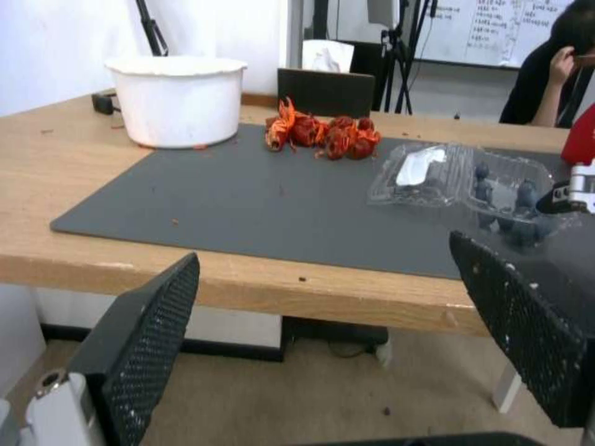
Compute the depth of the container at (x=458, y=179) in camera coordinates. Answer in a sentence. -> In this image, the depth of the container at (x=458, y=179) is roughly 367 millimeters.
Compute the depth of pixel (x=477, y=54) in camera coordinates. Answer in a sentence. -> In this image, the depth of pixel (x=477, y=54) is roughly 2372 millimeters.
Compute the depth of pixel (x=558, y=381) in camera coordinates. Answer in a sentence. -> In this image, the depth of pixel (x=558, y=381) is roughly 70 millimeters.
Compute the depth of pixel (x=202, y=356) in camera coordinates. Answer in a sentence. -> In this image, the depth of pixel (x=202, y=356) is roughly 1203 millimeters.
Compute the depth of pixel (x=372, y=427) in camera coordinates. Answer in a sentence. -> In this image, the depth of pixel (x=372, y=427) is roughly 1027 millimeters.
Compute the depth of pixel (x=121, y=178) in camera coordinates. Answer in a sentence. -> In this image, the depth of pixel (x=121, y=178) is roughly 378 millimeters.
